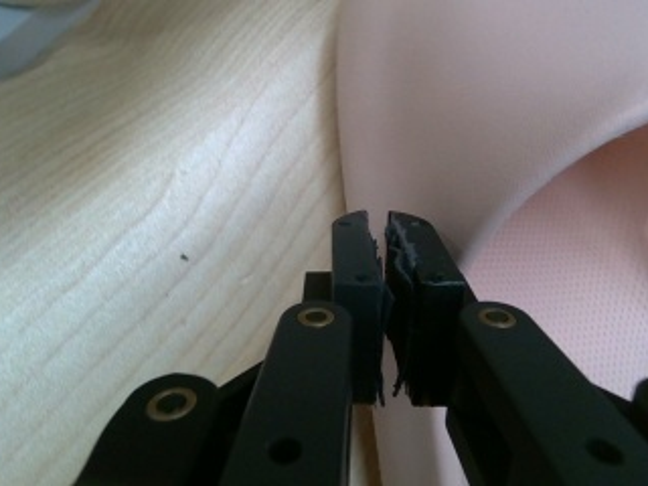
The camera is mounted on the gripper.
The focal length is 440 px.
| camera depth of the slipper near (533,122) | 7.7 cm |
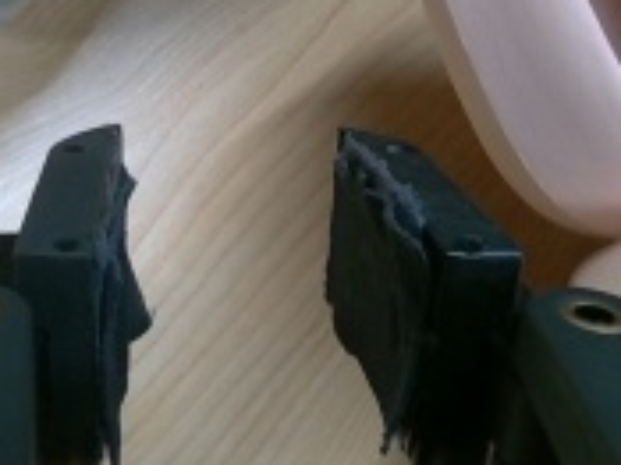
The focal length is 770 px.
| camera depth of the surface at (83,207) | 8.2 cm |
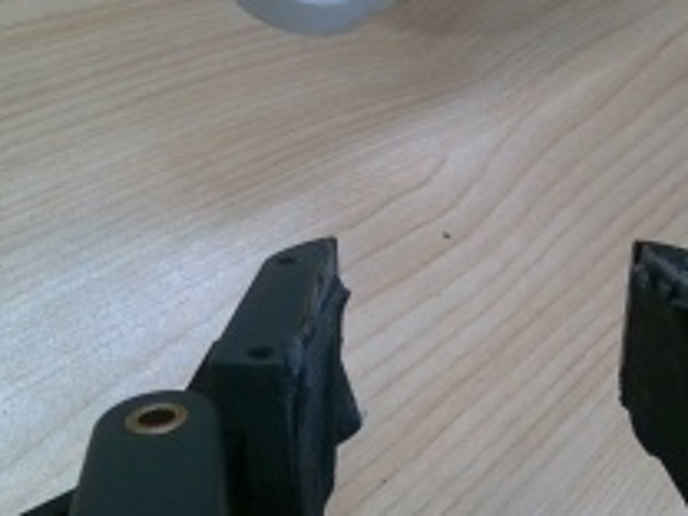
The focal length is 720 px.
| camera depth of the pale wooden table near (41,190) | 16.1 cm |
